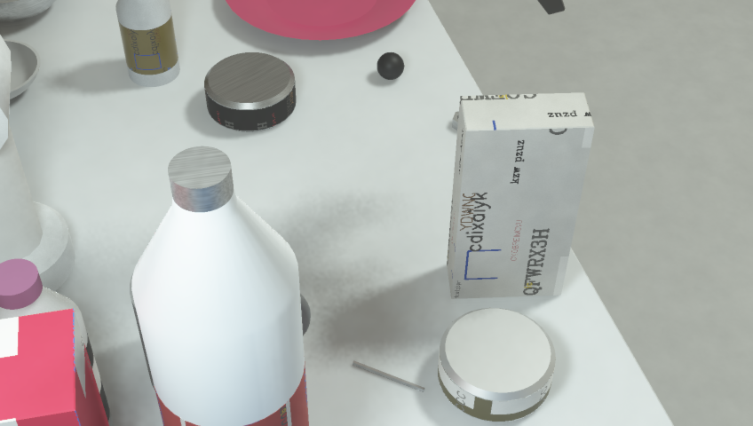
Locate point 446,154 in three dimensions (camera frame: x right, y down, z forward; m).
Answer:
(0.064, -0.053, 0.982)

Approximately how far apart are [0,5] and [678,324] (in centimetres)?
138.7

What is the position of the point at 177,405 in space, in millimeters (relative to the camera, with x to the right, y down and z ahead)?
(-109, 106, 588)

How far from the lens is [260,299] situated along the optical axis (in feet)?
1.774

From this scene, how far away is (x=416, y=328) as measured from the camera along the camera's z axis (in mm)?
839

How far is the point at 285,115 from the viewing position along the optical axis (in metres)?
1.005

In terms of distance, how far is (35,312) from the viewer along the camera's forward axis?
0.659 meters

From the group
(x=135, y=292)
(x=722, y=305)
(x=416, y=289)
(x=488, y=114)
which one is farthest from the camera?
(x=722, y=305)

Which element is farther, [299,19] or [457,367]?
[299,19]

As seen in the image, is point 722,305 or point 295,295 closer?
point 295,295

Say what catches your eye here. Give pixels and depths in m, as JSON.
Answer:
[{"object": "box", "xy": [516, 193], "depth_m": 0.778}, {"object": "bottle", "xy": [220, 306], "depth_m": 0.532}]

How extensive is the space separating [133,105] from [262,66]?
0.131 metres

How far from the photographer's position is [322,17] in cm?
112.6

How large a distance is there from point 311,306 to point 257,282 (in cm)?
31.9

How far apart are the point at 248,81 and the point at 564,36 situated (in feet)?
5.788

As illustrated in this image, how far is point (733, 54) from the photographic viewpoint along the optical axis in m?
2.590

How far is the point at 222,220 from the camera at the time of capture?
52.0 centimetres

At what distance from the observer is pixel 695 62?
256.7 cm
